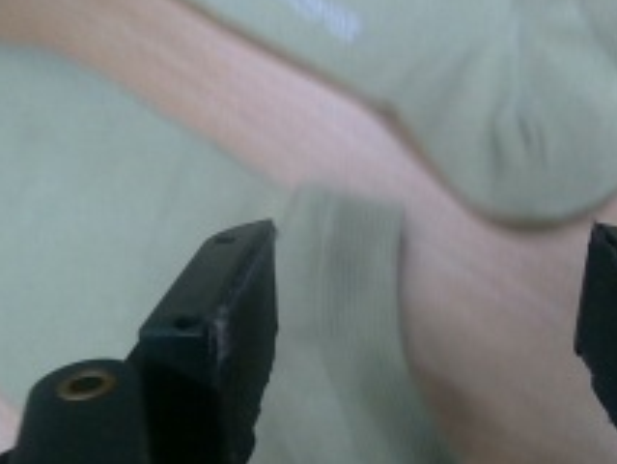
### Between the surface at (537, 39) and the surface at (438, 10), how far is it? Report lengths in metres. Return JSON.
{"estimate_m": 0.028}

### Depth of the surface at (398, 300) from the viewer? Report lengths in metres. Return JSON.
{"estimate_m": 0.144}

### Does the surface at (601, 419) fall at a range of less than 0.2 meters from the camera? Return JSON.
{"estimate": true}

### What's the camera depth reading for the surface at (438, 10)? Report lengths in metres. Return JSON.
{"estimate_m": 0.172}

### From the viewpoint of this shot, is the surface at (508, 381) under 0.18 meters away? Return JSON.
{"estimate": true}

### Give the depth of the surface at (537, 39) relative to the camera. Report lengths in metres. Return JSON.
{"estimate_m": 0.164}

